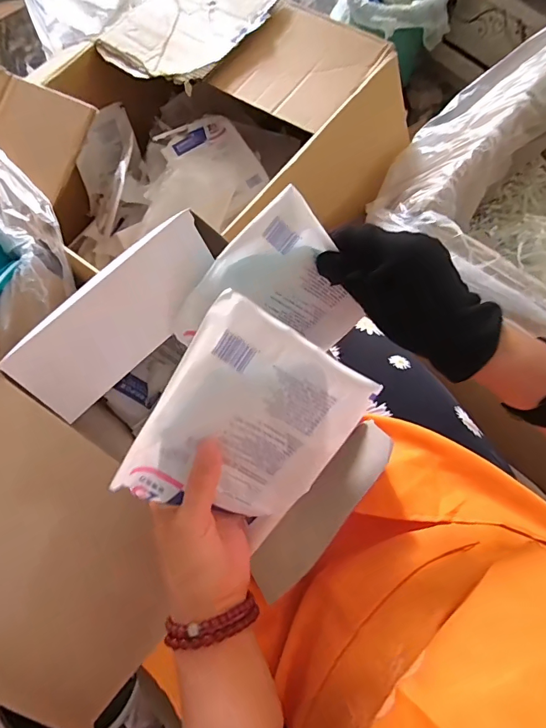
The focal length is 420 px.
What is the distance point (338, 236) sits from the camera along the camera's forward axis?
1.033 ft

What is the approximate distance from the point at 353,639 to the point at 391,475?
0.471 feet

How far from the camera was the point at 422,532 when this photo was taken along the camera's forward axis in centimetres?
37.7

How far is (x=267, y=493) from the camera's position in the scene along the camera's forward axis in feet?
1.016

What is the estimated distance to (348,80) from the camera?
0.617 m

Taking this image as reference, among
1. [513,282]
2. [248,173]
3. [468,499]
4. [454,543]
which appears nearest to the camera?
[454,543]

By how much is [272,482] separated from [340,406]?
0.252ft

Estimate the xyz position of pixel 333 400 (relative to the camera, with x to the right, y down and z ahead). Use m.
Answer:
(0.040, 0.024, 0.280)

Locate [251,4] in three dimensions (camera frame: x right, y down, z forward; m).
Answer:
(-0.033, -0.551, 0.647)

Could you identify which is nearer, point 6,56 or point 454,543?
point 454,543

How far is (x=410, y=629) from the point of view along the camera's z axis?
0.315m

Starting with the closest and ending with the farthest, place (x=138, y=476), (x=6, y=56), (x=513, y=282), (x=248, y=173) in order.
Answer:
(x=138, y=476) < (x=513, y=282) < (x=248, y=173) < (x=6, y=56)

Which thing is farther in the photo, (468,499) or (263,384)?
(468,499)

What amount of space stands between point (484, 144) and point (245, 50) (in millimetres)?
381

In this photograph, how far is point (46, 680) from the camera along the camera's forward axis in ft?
1.148

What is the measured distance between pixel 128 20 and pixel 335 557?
829 mm

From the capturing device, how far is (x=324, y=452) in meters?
0.297

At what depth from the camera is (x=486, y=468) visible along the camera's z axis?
1.348 ft

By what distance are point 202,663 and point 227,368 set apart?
0.641 ft

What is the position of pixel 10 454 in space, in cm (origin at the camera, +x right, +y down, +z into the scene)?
(-20.5, 7.0, 32.8)

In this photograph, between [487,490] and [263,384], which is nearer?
[263,384]

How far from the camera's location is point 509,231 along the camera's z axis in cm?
71.2

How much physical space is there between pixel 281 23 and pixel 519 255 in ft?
1.670
